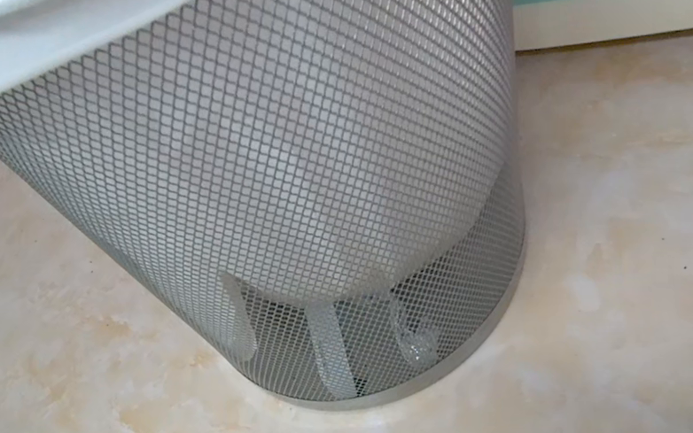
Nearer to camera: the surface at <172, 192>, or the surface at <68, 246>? The surface at <172, 192> is closest.
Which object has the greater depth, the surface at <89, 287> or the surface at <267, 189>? The more distant is the surface at <89, 287>.
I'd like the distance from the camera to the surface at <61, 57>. The depth is 15.0 centimeters.
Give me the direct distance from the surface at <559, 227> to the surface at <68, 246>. Roughly 41.4 centimeters in a straight line.
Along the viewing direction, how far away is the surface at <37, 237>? 55.8 centimeters.
